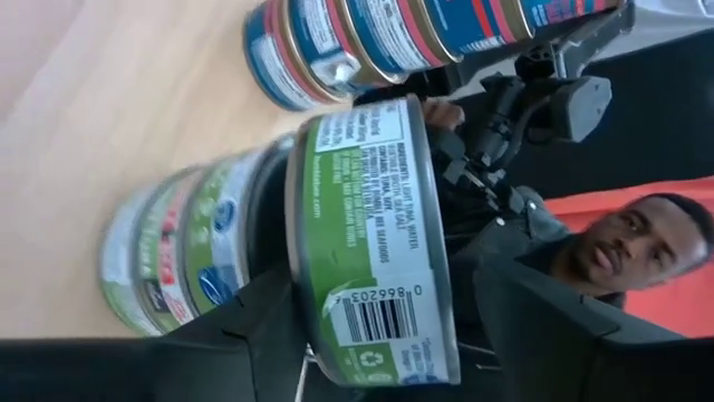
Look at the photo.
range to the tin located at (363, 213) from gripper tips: 33 millimetres.
